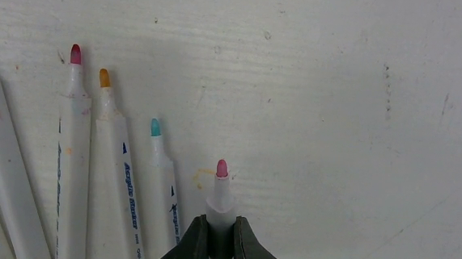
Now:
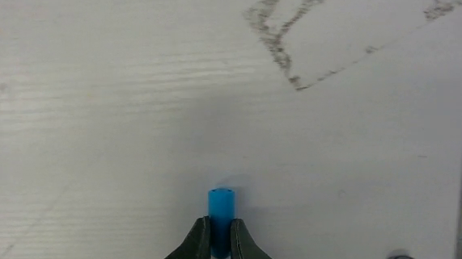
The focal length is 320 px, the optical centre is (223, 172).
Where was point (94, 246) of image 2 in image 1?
[453, 234]
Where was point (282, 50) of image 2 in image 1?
out of view
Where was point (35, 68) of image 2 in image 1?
out of view
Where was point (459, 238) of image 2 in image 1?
out of view
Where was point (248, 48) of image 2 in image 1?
out of view
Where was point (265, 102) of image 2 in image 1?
out of view
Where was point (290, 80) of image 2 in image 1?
out of view
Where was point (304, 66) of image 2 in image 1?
out of view
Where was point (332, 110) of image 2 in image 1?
out of view
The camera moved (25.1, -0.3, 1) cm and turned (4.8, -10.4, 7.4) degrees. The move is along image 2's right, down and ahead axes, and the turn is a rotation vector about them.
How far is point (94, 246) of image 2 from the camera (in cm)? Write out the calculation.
In image 1: (453, 234)
Lens distortion: small
With the camera's turn undone = (453, 234) rotated by (-4.8, 10.4, -7.4) degrees = (571, 235)
Disparity in x = 571 - 94 = 477 px
Pixels from centre = 571 - 223 = 348 px
Depth = (focal length × move right - pixels from centre × move ahead) / disparity = (320 × 25.1 - 348 × 1) / 477 = (8032 - 348) / 477 = 7684 / 477 = 16.1 cm
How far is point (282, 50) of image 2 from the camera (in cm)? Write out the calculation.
In image 1: out of view, so can't triangulate
Depth ≈ 14.6 cm
